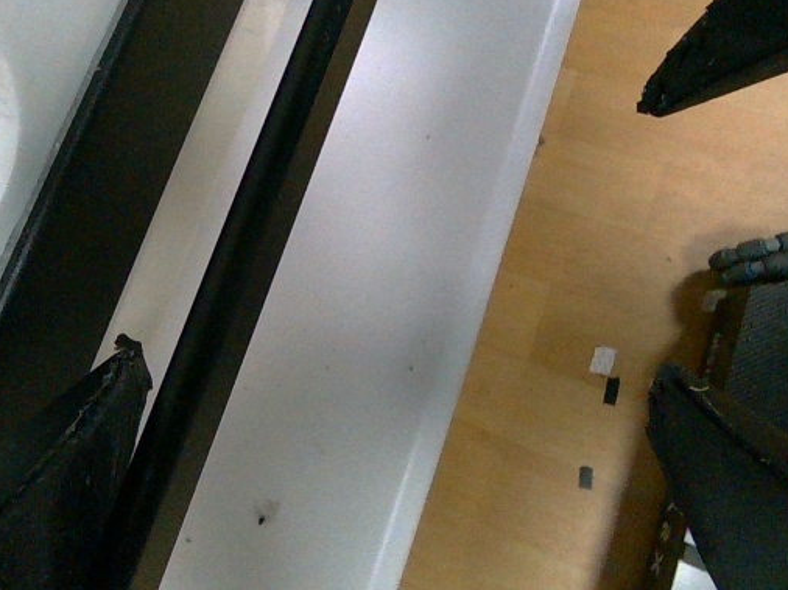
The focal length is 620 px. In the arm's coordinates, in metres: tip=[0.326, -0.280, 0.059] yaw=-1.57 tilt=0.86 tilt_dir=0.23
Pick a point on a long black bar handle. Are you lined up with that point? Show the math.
Long black bar handle: at (271, 184)
Going straight down, the gripper lands at: (444, 392)
Error right in the picture: about -0.017 m
Error up in the picture: about 0.026 m
Picture right, in the arm's axes = (cos(yaw), sin(yaw)) = (cos(-1.57), sin(-1.57)) = (0.001, -1.000)
Picture up, in the arm's axes = (-sin(yaw), cos(yaw)) = (1.000, 0.001)
Move = error right * picture right + error up * picture up = -0.017 * (0.001, -1.000) + 0.026 * (1.000, 0.001) = (0.026, 0.017) m
Goal = tip + move = (0.326, -0.280) + (0.026, 0.017) = (0.352, -0.263) m
Distance to move = sqrt(0.026^2 + 0.017^2) = 0.031 m
Lined up (within 0.02 m)? 0.031 >= 0.02, so no
